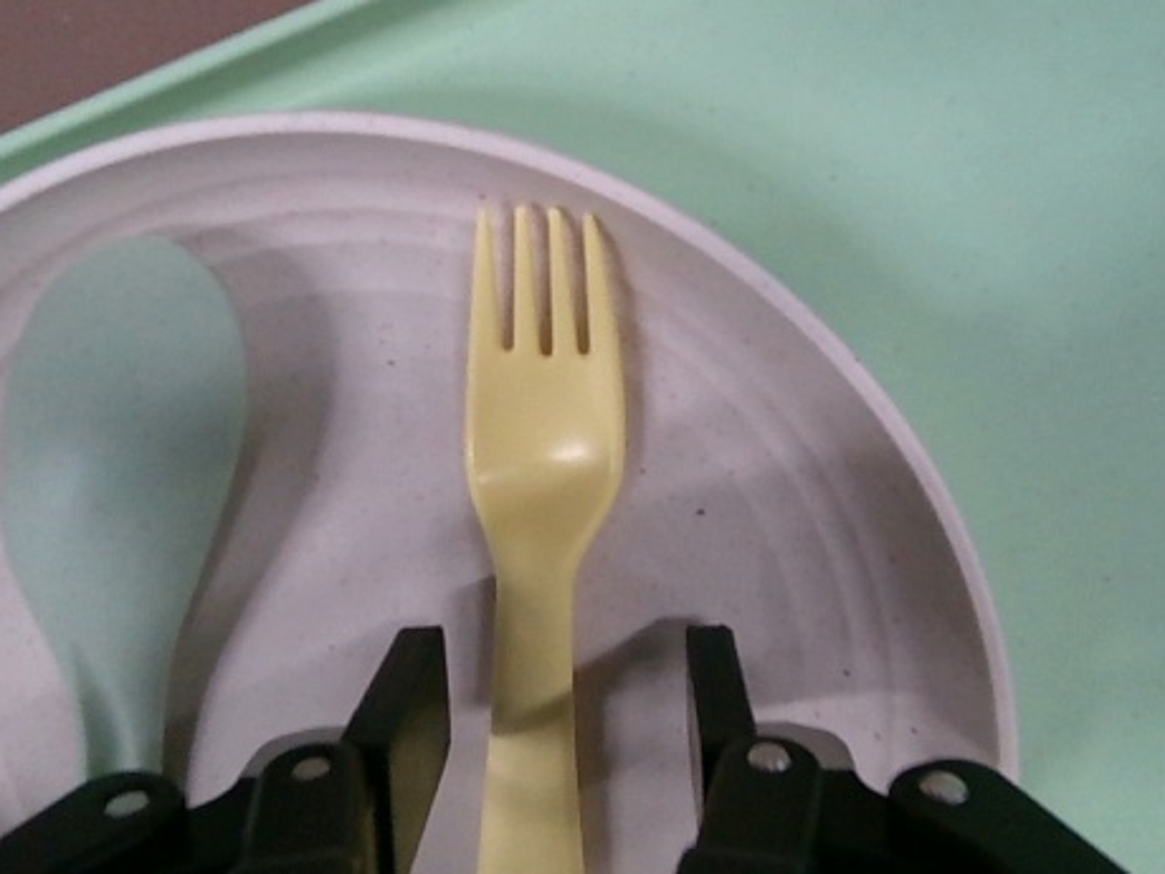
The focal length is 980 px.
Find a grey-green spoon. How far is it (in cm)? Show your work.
Position in the image: (125, 401)
Edge pixels: (73, 693), (155, 239)
Size in pixels = √((155 - 73)² + (693 - 239)²) = 461 px
True size ≈ 7.2 cm
Distance = focal length × true size / size in pixels = 980 × 7.2 / 461 = 15.3 cm
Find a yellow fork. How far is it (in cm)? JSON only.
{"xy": [540, 396], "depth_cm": 14.8}
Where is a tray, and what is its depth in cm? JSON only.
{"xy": [1024, 36], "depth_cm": 15.1}
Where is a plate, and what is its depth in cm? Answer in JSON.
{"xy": [783, 510], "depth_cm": 15.8}
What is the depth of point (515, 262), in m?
0.146
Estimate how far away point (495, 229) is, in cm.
14.8
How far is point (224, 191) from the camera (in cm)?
14.5
